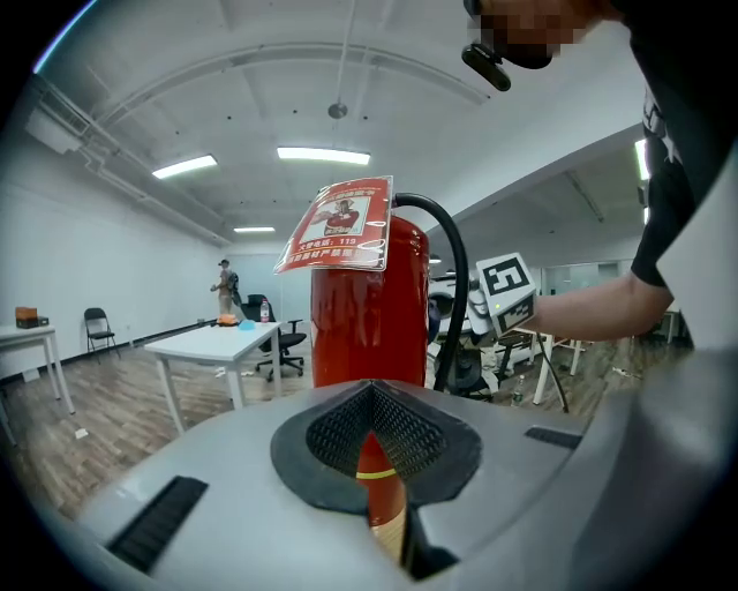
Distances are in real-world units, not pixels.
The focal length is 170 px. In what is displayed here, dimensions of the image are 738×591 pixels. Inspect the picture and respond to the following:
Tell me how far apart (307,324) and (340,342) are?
5597 millimetres

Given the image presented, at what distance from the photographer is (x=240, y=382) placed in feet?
2.319

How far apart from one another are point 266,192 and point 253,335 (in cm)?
464.4

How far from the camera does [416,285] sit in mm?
153

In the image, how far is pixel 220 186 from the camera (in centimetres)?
314.8

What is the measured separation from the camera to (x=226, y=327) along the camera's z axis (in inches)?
46.83

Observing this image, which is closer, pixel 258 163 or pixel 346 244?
pixel 346 244

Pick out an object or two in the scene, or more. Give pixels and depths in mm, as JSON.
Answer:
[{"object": "extinguisher", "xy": [362, 312], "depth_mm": 143}]

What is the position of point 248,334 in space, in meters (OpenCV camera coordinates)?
(-0.833, 0.266, 1.039)

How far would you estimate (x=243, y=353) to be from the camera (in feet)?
2.479

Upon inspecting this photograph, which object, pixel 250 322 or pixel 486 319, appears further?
pixel 250 322

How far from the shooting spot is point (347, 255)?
12.2cm

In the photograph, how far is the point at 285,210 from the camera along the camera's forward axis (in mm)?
5056

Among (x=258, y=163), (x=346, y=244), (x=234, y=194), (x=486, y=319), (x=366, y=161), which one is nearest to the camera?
(x=346, y=244)

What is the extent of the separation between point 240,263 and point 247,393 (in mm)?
5451

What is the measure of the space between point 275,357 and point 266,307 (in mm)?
479

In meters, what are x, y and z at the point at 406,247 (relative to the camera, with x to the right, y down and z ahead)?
(0.031, -0.041, 0.145)

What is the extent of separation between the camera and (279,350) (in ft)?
6.486
